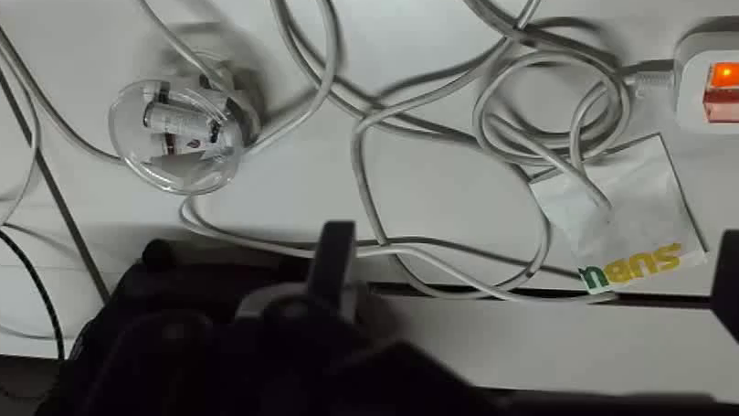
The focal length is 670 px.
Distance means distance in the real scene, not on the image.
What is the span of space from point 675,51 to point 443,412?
0.53 m

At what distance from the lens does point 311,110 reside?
1.961 feet

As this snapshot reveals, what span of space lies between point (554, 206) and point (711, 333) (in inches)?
10.00

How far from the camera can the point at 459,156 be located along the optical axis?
63.6 cm

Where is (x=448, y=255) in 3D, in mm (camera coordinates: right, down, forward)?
(85, 51, 717)

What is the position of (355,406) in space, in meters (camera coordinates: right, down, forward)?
(-0.002, 0.027, 0.093)

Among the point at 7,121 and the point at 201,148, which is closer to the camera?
the point at 201,148

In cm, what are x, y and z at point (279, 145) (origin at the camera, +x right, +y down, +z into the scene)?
(-8.9, -6.2, 66.9)

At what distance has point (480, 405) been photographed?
0.09 metres

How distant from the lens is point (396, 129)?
62.2 centimetres

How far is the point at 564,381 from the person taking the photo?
813 mm

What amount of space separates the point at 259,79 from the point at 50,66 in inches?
8.21

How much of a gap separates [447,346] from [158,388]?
73.9 cm

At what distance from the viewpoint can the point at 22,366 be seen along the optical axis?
101.1 cm

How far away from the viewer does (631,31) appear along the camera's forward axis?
0.53 meters

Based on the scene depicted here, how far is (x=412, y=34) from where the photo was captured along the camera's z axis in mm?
567

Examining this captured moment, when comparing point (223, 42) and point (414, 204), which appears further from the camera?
point (414, 204)

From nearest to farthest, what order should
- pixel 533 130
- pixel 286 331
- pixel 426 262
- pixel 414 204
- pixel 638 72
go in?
1. pixel 286 331
2. pixel 638 72
3. pixel 533 130
4. pixel 414 204
5. pixel 426 262

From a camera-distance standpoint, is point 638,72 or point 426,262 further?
point 426,262

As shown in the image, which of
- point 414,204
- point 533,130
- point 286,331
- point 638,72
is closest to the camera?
point 286,331

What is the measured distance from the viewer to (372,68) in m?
0.59

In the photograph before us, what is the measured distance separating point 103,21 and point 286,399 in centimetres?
58.5

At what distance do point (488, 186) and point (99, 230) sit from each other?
453 millimetres
